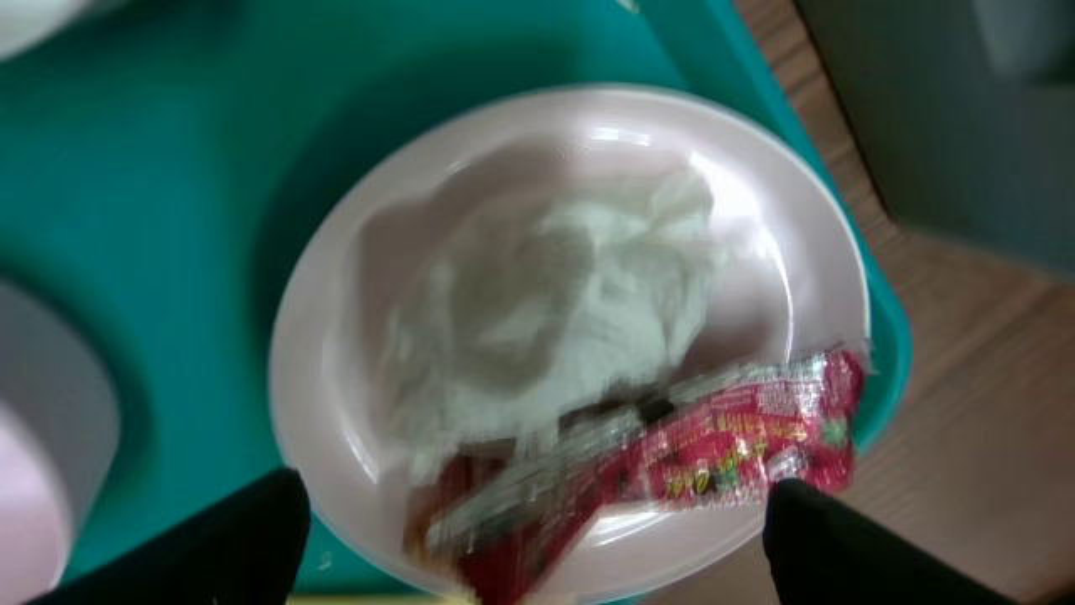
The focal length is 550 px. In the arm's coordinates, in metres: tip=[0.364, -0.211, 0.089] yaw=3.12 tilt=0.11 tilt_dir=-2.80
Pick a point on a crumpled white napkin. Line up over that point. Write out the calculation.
Crumpled white napkin: pixel (555, 320)
Spot straight below the gripper: (519, 375)
Offset right in the image ~ 0.009 m
Offset up in the image ~ 0.012 m
Image right, in the arm's axes = (cos(yaw), sin(yaw)) = (cos(3.12), sin(3.12)) = (-1.000, 0.022)
Image up, in the arm's axes = (-sin(yaw), cos(yaw)) = (-0.022, -1.000)
Move = offset right * image right + offset up * image up = 0.009 * (-1.000, 0.022) + 0.012 * (-0.022, -1.000) = (-0.009, -0.012) m
Goal = tip + move = (0.364, -0.211) + (-0.009, -0.012) = (0.355, -0.223) m
Distance to move = sqrt((-0.009)**2 + (-0.012)**2) = 0.015 m
Already lined up (within 0.02 m)? 0.015 < 0.02, so yes
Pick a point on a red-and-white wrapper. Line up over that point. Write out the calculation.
Red-and-white wrapper: pixel (672, 462)
Spot straight below the gripper: (519, 375)
Offset right in the image ~ 0.051 m
Offset up in the image ~ -0.048 m
Image right, in the arm's axes = (cos(yaw), sin(yaw)) = (cos(3.12), sin(3.12)) = (-1.000, 0.022)
Image up, in the arm's axes = (-sin(yaw), cos(yaw)) = (-0.022, -1.000)
Move = offset right * image right + offset up * image up = 0.051 * (-1.000, 0.022) + (-0.048) * (-0.022, -1.000) = (-0.050, 0.049) m
Goal = tip + move = (0.364, -0.211) + (-0.050, 0.049) = (0.314, -0.162) m
Distance to move = sqrt((-0.050)**2 + 0.049**2) = 0.070 m
Already lined up (within 0.02 m)? 0.070 >= 0.02, so no
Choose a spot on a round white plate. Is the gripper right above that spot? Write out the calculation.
Round white plate: pixel (336, 404)
Spot straight below the gripper: (519, 375)
Offset right in the image ~ -0.055 m
Offset up in the image ~ -0.028 m
Image right, in the arm's axes = (cos(yaw), sin(yaw)) = (cos(3.12), sin(3.12)) = (-1.000, 0.022)
Image up, in the arm's axes = (-sin(yaw), cos(yaw)) = (-0.022, -1.000)
Move = offset right * image right + offset up * image up = -0.055 * (-1.000, 0.022) + (-0.028) * (-0.022, -1.000) = (0.056, 0.027) m
Goal = tip + move = (0.364, -0.211) + (0.056, 0.027) = (0.420, -0.184) m
Distance to move = sqrt(0.056**2 + 0.027**2) = 0.062 m
Lined up (within 0.02 m)? 0.062 >= 0.02, so no
